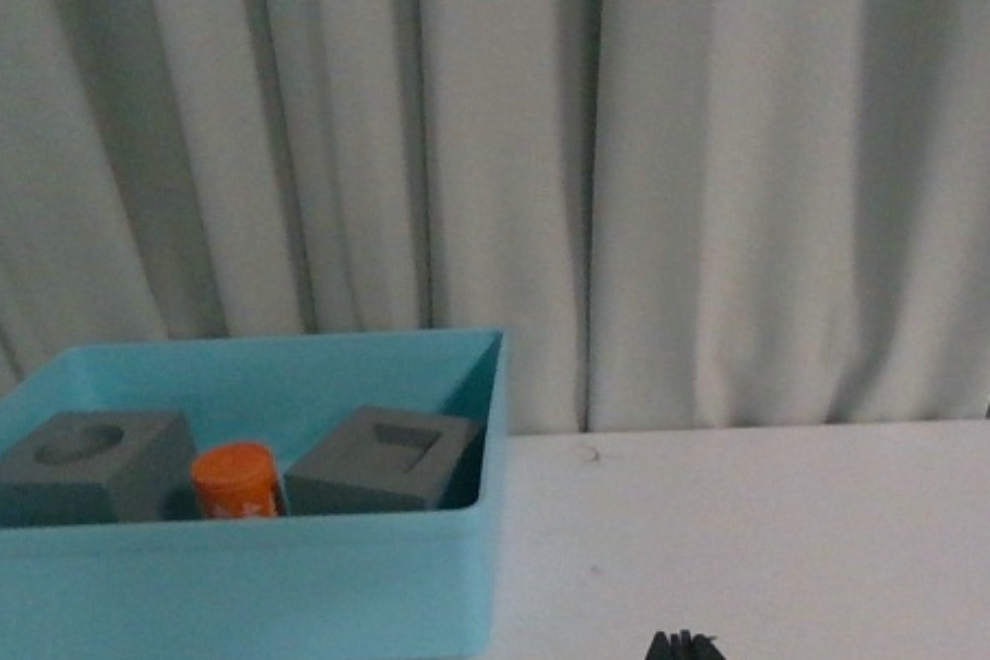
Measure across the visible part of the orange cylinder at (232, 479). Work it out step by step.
Physical span ≈ 4.5 cm
Edge pixels: (193, 479), (276, 479)
Span in the image = 276 - 193 = 83 px
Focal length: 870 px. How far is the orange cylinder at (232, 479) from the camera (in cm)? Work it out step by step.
Depth = focal length * physical span / span in the image = 870 * 4.5 / 83 = 47.2 cm
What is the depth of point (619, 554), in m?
0.56
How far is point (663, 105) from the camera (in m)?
0.54
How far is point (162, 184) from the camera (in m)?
0.59
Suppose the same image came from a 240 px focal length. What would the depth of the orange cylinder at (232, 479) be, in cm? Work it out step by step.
Depth = focal length * physical span / span in the image = 240 * 4.5 / 83 = 13.0 cm
